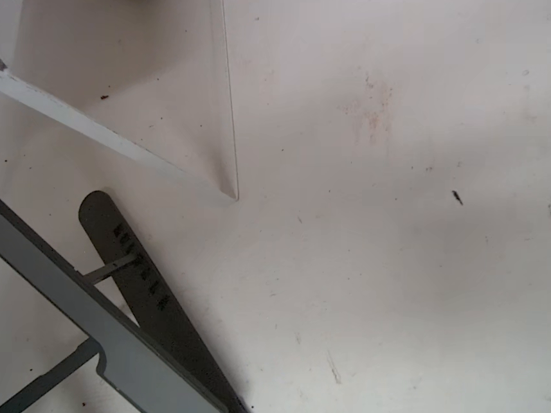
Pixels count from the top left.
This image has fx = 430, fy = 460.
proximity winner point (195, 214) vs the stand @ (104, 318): The stand @ (104, 318)
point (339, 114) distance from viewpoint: 11.4 inches
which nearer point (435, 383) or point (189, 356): Point (435, 383)
